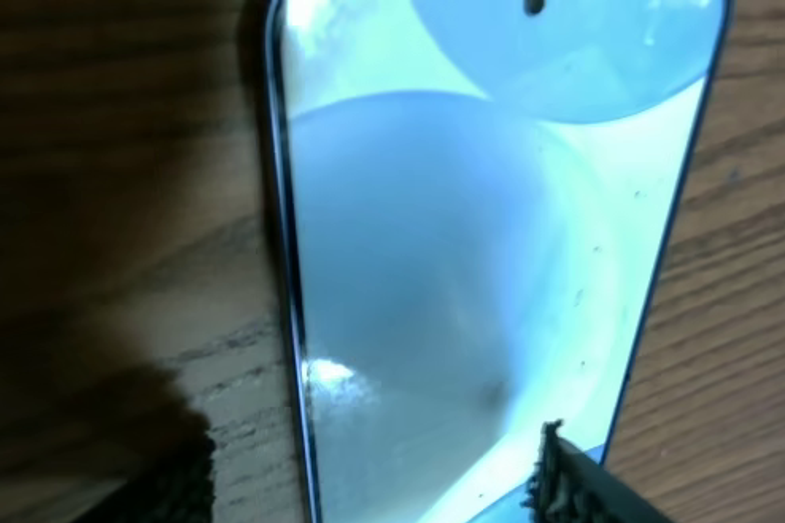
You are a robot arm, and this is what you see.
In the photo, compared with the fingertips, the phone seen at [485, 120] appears higher.
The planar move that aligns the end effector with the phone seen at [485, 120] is 0.8 in to the right and 2.4 in up.
